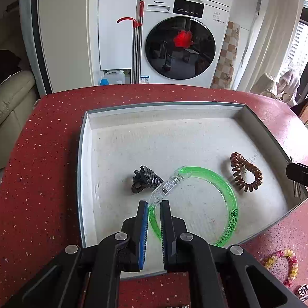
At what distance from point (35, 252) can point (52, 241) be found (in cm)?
2.9

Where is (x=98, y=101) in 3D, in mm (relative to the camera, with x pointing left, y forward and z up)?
(109, 297, 105)

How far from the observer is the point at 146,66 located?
101.9 centimetres

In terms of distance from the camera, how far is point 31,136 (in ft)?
0.75

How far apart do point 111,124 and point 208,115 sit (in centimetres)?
16.9

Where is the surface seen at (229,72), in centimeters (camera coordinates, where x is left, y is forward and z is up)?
(-63.2, 112.4, 69.1)

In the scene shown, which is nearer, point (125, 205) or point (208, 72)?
point (125, 205)

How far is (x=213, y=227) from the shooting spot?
0.16 meters

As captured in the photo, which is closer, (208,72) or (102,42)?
(102,42)

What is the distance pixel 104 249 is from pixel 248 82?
52.27 inches

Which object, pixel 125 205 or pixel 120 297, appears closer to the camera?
pixel 120 297

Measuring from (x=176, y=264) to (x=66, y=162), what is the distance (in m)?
0.20

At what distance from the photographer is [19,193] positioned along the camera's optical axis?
161 mm

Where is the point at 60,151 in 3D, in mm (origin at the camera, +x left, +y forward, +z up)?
(140, 212, 6)

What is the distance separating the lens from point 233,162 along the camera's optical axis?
0.20 meters

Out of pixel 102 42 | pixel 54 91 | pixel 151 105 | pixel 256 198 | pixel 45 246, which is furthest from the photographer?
pixel 102 42

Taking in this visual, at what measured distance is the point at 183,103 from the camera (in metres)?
0.25

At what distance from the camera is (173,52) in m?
0.95

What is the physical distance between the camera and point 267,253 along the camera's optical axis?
0.13 meters

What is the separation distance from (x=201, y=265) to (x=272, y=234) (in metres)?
0.18

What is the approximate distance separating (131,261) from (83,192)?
11.0 cm

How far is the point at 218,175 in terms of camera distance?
0.458ft

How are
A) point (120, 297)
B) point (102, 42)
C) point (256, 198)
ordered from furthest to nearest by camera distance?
point (102, 42) > point (256, 198) > point (120, 297)
